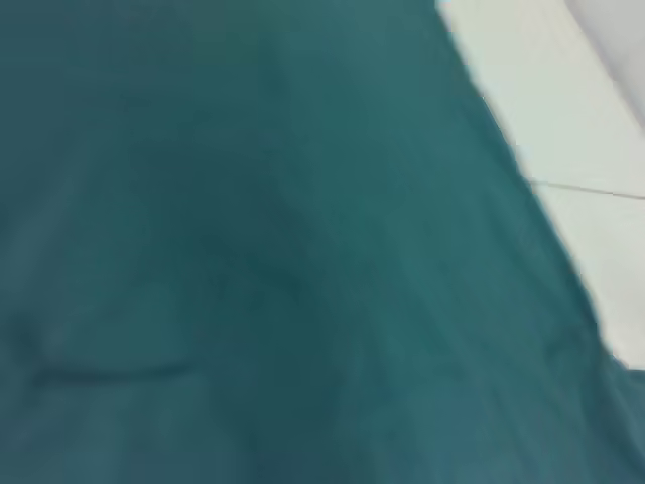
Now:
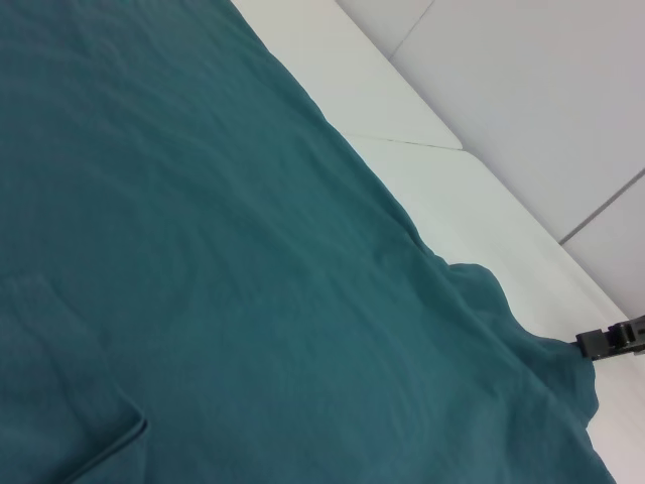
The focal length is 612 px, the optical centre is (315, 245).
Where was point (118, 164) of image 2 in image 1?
[287, 235]
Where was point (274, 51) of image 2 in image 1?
[480, 74]
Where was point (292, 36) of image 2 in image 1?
[505, 51]
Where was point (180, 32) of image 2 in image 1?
[383, 58]
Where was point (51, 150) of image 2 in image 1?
[227, 219]
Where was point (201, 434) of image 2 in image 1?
out of view
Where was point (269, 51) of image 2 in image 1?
[474, 78]
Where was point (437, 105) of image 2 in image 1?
out of view
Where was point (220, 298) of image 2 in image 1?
[356, 407]
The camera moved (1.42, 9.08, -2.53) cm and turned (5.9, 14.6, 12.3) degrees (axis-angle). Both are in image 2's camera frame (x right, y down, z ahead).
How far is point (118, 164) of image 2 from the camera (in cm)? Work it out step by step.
Match in image 1: (287, 235)
Lens distortion: small
Without the rotation = (287, 235) rotated by (-5.9, -14.6, -12.3) degrees = (131, 323)
Parallax in y = 323 − 164 = 159 px
Pixels from centre = 323 − 245 = 78 px
Depth = (focal length × move down − pixels from centre × move ahead) ÷ parallax = (612 × 9.08 − 78 × (-2.53)) ÷ 159 = (5556.96 − (-197.34)) ÷ 159 = 5754.3 ÷ 159 = 36.2 cm
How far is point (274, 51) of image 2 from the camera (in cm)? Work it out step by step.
Match in image 1: (480, 74)
Lens distortion: small
Without the rotation = (480, 74) rotated by (-5.9, -14.6, -12.3) degrees = (288, 131)
Parallax in y = 131 − 51 = 80 px
Pixels from centre = 131 − 245 = -114 px
Depth = (focal length × move down − pixels from centre × move ahead) ÷ parallax = (612 × 9.08 − (-114) × (-2.53)) ÷ 80 = (5556.96 − 288.42) ÷ 80 = 5268.54 ÷ 80 = 65.9 cm
